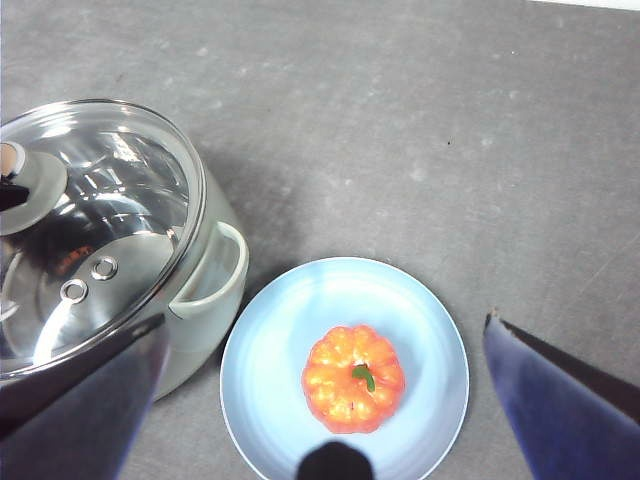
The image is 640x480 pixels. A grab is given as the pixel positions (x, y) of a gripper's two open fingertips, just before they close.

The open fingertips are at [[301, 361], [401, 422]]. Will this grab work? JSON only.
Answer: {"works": true}

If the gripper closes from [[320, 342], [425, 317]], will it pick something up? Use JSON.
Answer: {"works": false, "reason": "finger_hits_object"}

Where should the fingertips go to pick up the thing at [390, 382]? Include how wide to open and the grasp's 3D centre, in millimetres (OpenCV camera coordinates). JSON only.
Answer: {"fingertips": [[297, 393], [411, 370]], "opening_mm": 90, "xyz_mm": [20, 111, 350]}

